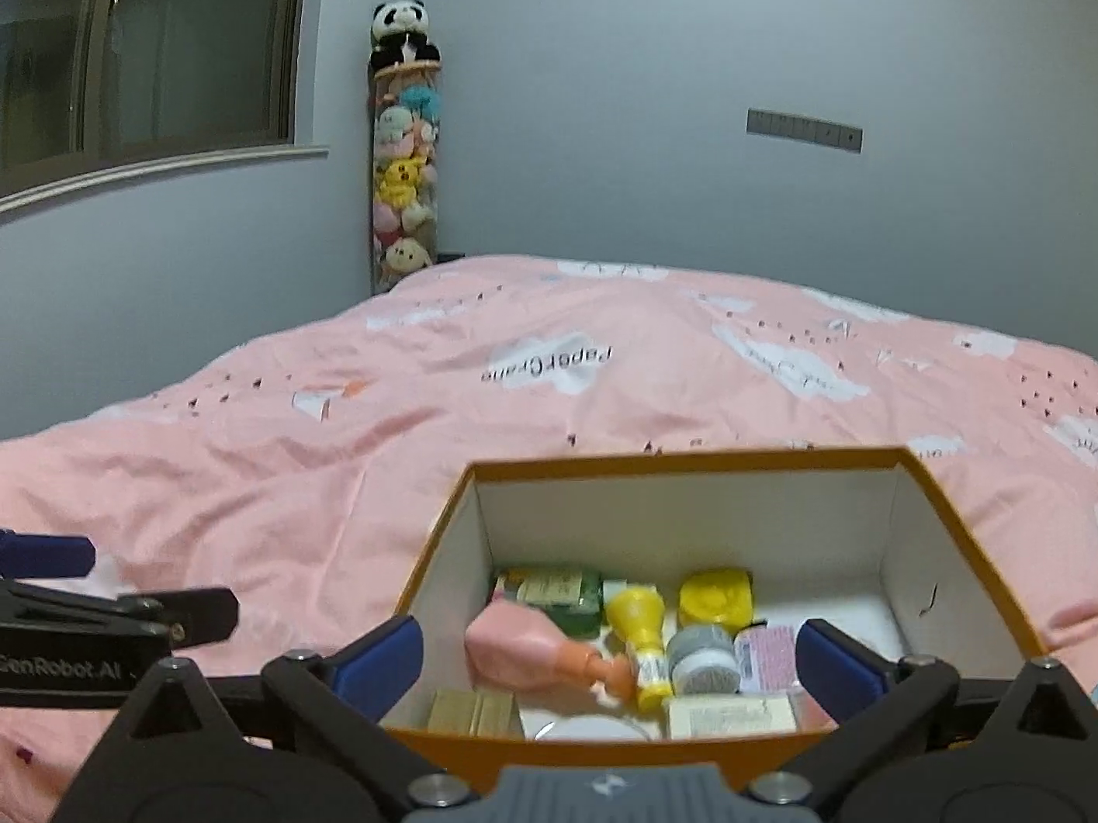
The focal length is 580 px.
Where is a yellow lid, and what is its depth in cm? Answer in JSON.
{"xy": [713, 594], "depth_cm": 38.6}
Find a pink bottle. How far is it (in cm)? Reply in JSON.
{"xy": [528, 648], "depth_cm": 32.9}
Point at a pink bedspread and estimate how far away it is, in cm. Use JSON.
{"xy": [544, 396], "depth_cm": 67.3}
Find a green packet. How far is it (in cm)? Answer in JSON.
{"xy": [559, 590], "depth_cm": 38.7}
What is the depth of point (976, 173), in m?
1.627
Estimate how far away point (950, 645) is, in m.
0.291
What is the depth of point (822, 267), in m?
1.949
